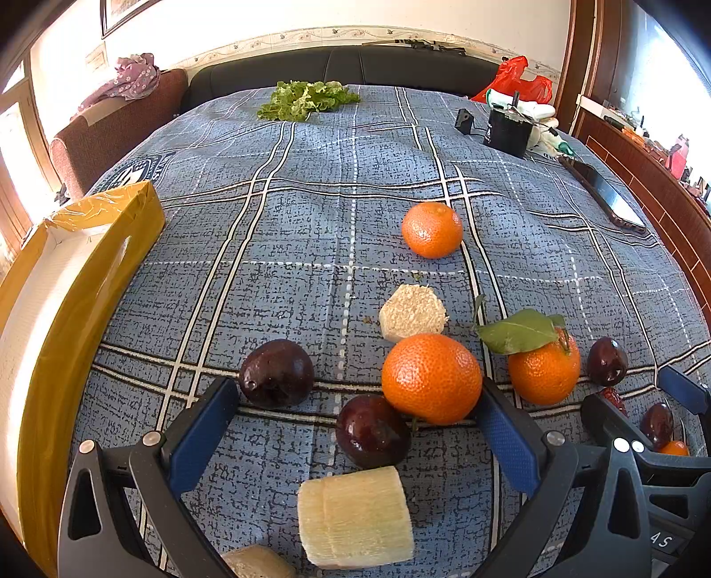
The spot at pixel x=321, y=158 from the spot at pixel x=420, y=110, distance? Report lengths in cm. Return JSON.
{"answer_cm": 24}
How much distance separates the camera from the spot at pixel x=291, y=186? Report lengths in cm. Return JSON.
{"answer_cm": 20}
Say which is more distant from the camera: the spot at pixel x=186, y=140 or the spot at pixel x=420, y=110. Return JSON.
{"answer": "spot at pixel x=420, y=110"}
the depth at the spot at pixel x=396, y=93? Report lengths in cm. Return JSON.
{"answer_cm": 40}
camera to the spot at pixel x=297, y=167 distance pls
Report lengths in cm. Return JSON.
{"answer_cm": 22}
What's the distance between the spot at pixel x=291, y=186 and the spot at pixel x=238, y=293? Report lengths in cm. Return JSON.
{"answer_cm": 10}
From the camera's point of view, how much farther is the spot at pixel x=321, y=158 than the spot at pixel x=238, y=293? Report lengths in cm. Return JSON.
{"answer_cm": 9}
